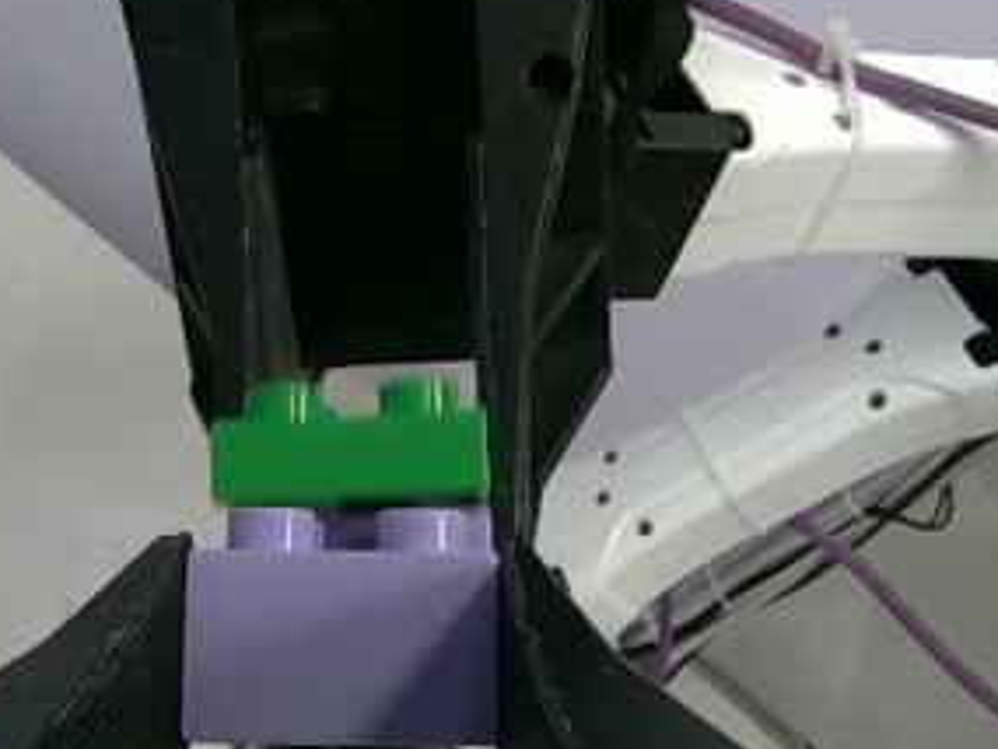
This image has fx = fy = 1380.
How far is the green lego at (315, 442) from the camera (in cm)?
15.2
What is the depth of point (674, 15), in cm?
34.4
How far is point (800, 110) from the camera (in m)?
0.391
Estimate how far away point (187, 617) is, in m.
0.137
